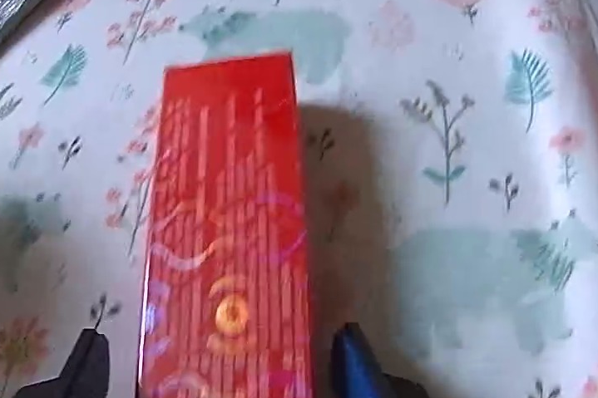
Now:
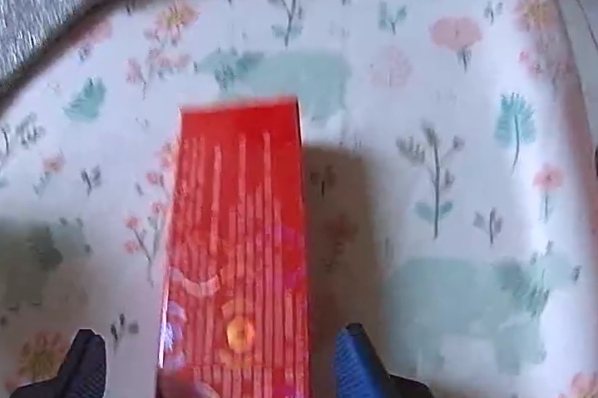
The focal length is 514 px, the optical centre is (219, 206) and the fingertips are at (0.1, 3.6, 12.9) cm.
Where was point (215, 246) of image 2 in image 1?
[203, 216]
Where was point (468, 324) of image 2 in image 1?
[485, 298]
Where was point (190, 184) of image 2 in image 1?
[174, 150]
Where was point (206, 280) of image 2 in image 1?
[193, 254]
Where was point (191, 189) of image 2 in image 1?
[176, 155]
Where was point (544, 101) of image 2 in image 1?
[558, 58]
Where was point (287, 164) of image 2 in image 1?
[281, 124]
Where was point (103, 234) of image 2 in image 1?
[82, 209]
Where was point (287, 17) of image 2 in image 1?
out of view
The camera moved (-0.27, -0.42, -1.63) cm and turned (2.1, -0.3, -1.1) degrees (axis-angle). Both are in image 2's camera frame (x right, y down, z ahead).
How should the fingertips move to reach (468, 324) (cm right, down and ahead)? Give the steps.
Same point in image 1: (485, 298)
Lens distortion: noticeable, but triangulation still works here
Corrected for the turn = (485, 298) rotated by (-2.1, 0.3, 1.1) degrees = (488, 323)
Disparity in x = 488 − 468 = 20 px
Pixels from centre = 488 − 219 = 269 px
Depth = (focal length × move right − pixels from centre × move ahead) ÷ disparity = (514 × (-0.27) − 269 × (-1.63)) ÷ 20 = (-138.78 − (-438.47)) ÷ 20 = 299.69 ÷ 20 = 15.0 cm
Right of the camera ≈ 8.2 cm
Down from the camera ≈ 3.8 cm
From the fingertips = (right, down, depth) − fingertips = (8.2, 3.8, 15.0) − (0.1, 3.6, 12.9) = (8.1, 0.2, 2.1) cm
Is that point where the fingertips would close? no
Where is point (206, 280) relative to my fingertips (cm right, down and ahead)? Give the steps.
Same point in image 1: (193, 254)
Lens distortion: too large to triangulate
Estimated depth ≈ 13.8 cm
Right of the camera = (x − centre x) × depth ÷ focal length = (206 − 219) × 13.8 ÷ 514 = -0.3 cm
Down from the camera = (y − centre y) × depth ÷ focal length = (280 − 206) × 13.8 ÷ 514 = 2.0 cm
From the fingertips = (right, down, depth) − fingertips = (-0.3, 2.0, 13.8) − (0.1, 3.6, 12.9) = (-0.4, -1.6, 0.9) cm
Is that point where the fingertips would close? maybe
